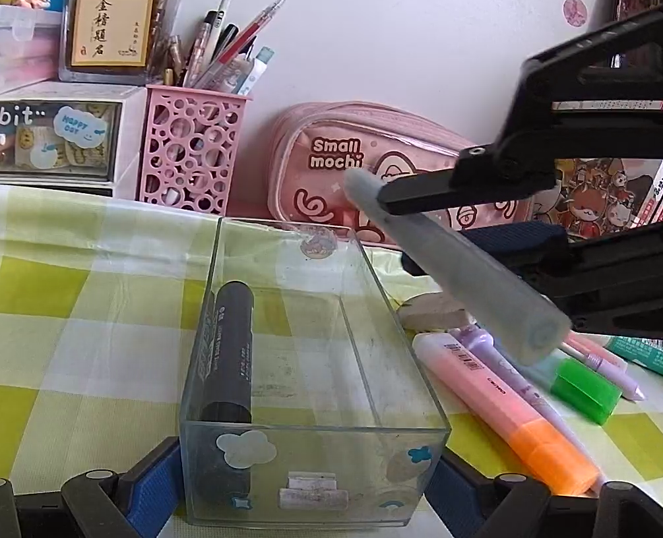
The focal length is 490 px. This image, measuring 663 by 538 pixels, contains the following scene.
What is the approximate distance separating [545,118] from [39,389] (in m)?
0.205

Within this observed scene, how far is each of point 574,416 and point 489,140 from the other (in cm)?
31.0

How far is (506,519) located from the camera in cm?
7.4

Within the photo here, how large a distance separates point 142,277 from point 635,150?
0.818 feet

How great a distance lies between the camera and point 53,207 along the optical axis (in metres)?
0.238

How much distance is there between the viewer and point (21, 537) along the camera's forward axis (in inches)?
2.49

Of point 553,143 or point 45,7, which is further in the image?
point 45,7

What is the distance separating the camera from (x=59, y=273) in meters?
0.251

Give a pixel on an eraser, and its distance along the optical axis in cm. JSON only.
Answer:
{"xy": [434, 310], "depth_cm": 26.2}

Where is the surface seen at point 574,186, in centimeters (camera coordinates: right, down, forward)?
(22.2, -8.2, 41.1)

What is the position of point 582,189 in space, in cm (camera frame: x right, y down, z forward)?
(22.4, -7.7, 40.0)

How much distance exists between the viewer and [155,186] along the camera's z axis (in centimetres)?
36.1

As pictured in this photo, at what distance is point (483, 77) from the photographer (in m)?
0.440

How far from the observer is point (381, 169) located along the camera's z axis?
361mm

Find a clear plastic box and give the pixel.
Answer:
[397,382]

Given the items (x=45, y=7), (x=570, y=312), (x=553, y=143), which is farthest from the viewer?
(x=45, y=7)

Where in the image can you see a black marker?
(225,357)

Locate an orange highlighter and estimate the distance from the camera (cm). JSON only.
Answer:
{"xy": [510, 409], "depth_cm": 21.3}

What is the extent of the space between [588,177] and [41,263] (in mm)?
430

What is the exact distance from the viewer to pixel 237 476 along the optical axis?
11.7 cm

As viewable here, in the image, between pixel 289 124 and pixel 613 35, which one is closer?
pixel 613 35
